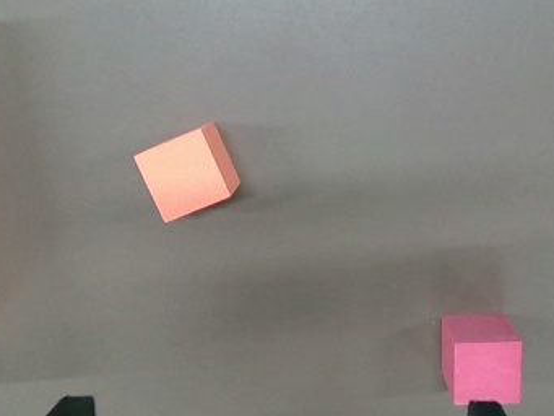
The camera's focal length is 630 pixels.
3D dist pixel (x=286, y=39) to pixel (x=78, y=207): 241 mm
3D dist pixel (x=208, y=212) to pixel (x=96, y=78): 152 mm
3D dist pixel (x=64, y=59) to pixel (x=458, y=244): 386 mm
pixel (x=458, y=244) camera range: 569 mm
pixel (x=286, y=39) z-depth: 534 mm
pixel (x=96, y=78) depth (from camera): 554 mm
